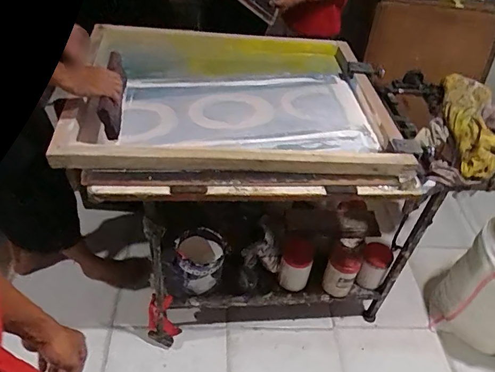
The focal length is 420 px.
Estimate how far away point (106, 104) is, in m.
1.075
